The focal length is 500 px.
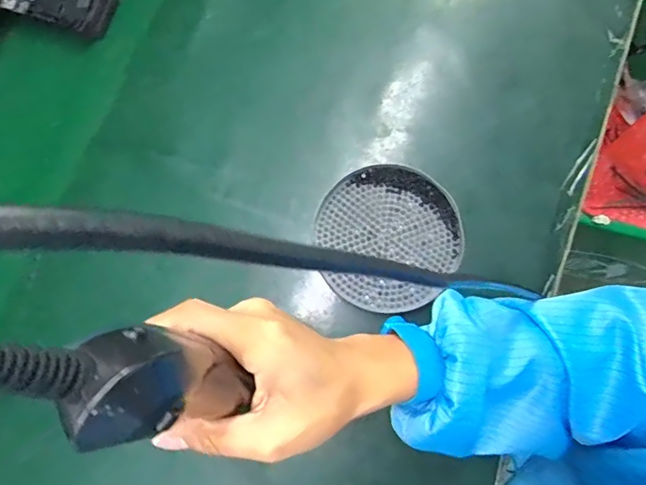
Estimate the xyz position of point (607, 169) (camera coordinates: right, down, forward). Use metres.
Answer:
(0.394, -0.100, 0.660)

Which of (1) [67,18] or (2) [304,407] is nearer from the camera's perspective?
(2) [304,407]

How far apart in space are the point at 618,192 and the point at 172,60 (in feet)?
1.96

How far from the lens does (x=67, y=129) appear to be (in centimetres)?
43.2

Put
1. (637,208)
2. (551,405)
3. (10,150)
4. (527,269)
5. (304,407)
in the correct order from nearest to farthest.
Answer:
(304,407) → (551,405) → (527,269) → (10,150) → (637,208)

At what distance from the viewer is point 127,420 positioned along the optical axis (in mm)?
151

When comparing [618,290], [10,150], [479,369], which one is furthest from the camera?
[10,150]

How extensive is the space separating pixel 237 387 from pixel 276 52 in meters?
0.30

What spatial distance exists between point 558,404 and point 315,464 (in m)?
0.18

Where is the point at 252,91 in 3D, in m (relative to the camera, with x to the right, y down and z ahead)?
(-0.059, -0.127, 0.427)

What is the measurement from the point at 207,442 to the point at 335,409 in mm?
64

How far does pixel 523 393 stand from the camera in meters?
0.32

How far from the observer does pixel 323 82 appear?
42.2 centimetres

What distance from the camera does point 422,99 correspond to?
0.41 m

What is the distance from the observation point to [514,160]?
414mm

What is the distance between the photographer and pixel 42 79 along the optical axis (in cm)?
44.1

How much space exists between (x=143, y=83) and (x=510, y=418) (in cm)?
39.0

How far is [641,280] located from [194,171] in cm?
65.2

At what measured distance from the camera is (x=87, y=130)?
43.2 cm

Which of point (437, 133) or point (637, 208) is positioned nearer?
point (437, 133)

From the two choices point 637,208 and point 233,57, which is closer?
point 233,57

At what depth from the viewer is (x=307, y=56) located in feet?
1.43

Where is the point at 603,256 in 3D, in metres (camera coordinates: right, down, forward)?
(0.389, 0.019, 0.663)
